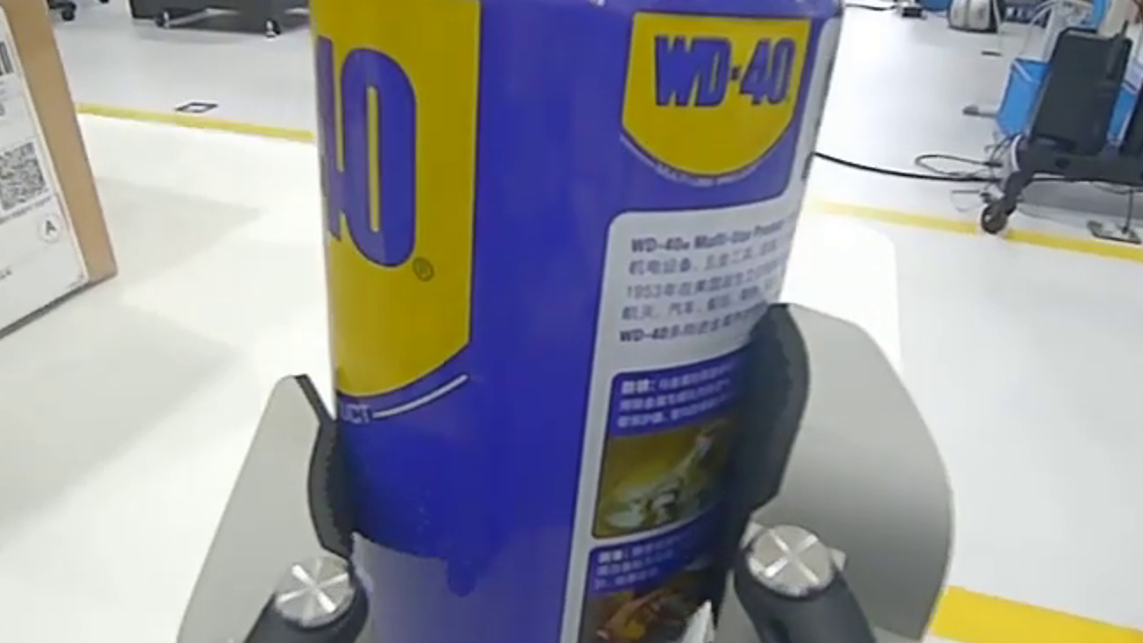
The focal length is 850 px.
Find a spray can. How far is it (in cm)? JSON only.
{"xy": [562, 152], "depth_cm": 8.2}
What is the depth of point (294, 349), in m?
0.38
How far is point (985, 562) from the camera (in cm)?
117.0
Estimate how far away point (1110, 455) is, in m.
1.38
